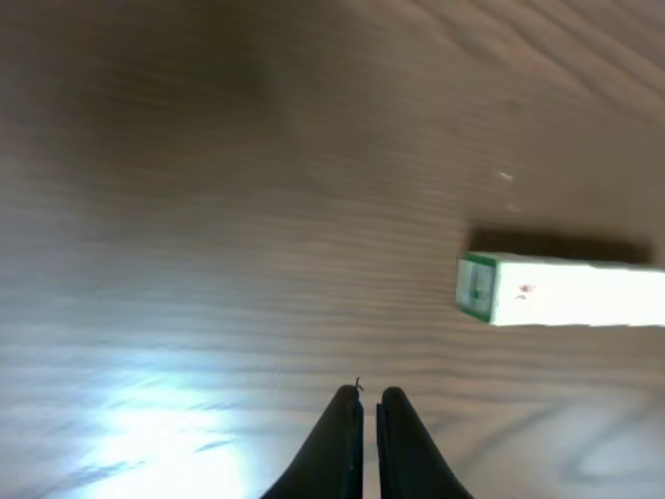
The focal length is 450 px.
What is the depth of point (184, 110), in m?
0.16
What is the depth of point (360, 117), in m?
0.19
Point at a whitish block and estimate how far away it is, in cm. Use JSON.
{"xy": [520, 290], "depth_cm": 20.3}
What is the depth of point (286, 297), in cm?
18.8
